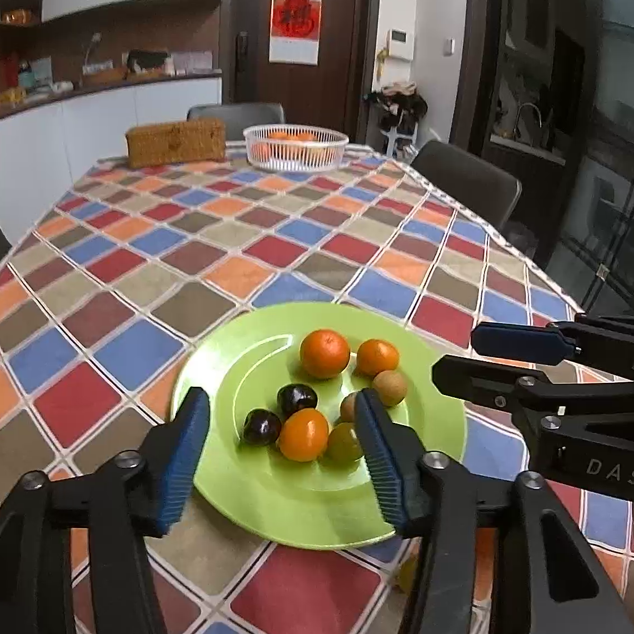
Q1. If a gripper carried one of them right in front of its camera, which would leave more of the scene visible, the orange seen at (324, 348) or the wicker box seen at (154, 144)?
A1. the orange

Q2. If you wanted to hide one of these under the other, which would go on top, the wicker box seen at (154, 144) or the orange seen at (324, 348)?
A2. the wicker box

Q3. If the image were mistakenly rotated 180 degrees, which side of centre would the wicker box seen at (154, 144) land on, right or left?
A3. right

